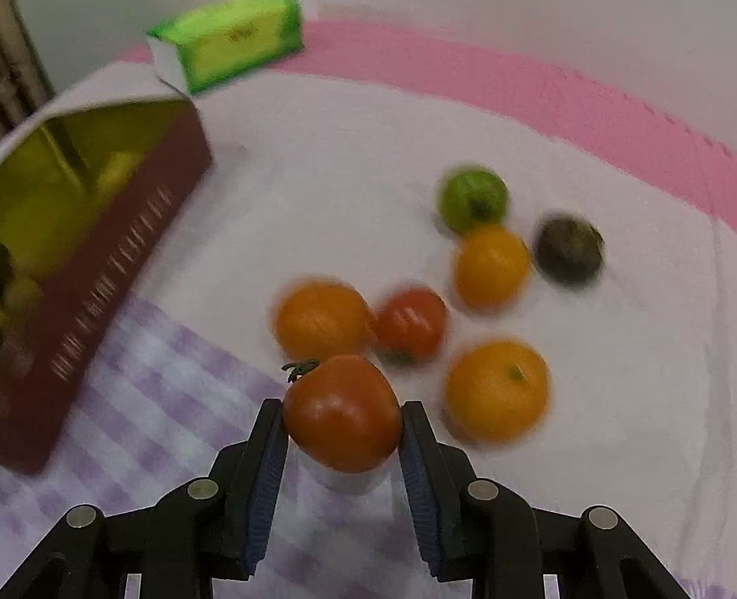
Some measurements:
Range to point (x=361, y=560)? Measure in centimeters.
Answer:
12.6 centimeters
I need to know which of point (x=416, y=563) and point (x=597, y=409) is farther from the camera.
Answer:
point (x=597, y=409)
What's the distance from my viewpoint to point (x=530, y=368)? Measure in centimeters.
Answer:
13.6 centimeters
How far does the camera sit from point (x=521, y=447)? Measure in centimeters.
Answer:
15.0 centimeters
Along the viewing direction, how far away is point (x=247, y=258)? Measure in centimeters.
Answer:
20.6 centimeters
